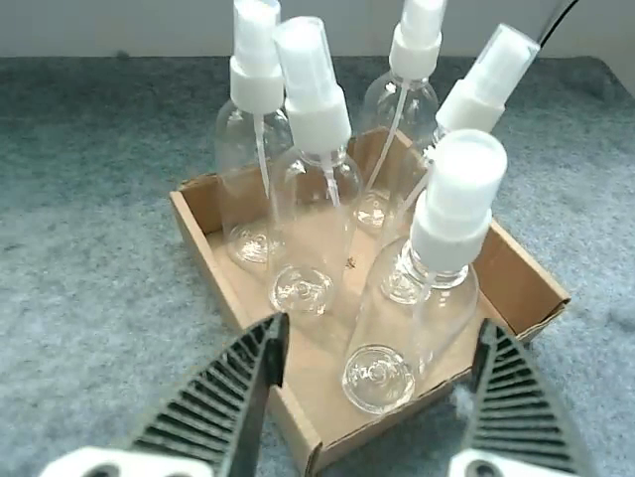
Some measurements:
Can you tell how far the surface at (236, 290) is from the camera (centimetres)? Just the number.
25
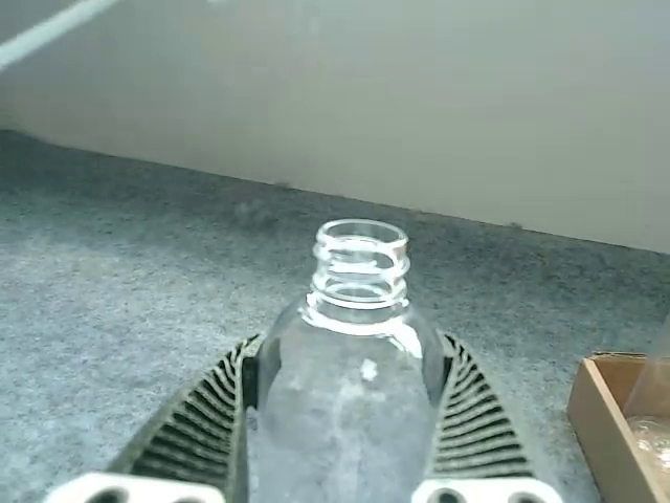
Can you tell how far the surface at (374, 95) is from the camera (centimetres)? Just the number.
44
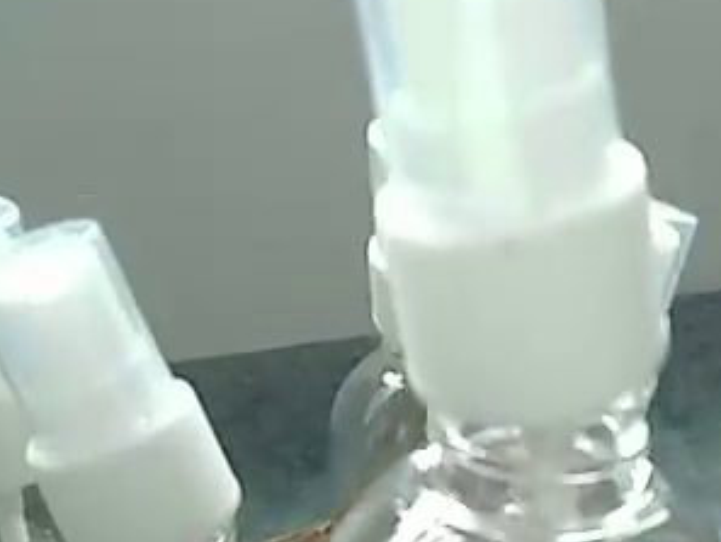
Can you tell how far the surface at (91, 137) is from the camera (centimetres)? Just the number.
40
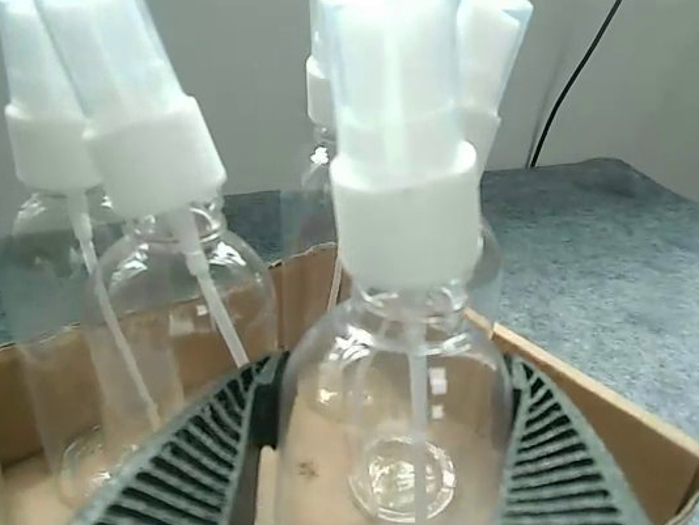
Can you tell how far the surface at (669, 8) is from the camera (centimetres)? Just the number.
47
